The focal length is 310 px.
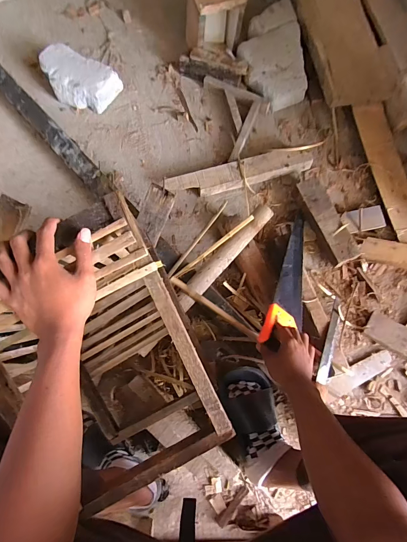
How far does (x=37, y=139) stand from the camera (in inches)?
35.22

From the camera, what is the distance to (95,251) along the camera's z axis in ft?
1.325

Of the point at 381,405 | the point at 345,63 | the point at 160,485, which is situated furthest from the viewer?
the point at 345,63

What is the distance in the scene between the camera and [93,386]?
2.074ft

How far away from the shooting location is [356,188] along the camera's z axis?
0.932m

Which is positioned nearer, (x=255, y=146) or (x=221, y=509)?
(x=221, y=509)

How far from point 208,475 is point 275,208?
0.706 m

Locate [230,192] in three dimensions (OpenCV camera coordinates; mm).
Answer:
(70, -205, 909)

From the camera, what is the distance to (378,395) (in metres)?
0.746

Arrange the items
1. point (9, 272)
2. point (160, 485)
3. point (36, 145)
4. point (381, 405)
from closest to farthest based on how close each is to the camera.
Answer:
point (9, 272) < point (160, 485) < point (381, 405) < point (36, 145)

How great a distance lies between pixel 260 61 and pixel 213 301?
69.6cm

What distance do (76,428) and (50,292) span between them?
0.527ft

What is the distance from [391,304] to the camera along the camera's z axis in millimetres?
821

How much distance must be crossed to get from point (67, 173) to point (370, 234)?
831 mm

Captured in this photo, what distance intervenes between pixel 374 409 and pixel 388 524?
49.5cm

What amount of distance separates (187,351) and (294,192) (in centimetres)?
63.2

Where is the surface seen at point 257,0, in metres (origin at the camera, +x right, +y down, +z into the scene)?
(0.167, -0.870, 1.191)

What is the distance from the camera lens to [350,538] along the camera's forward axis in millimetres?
314

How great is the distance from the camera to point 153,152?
0.934 metres

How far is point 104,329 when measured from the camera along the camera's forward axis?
0.680 metres

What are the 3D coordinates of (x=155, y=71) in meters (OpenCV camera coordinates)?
(-0.150, -0.577, 1.021)

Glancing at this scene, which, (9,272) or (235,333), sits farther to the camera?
(235,333)

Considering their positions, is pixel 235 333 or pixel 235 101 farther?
pixel 235 101
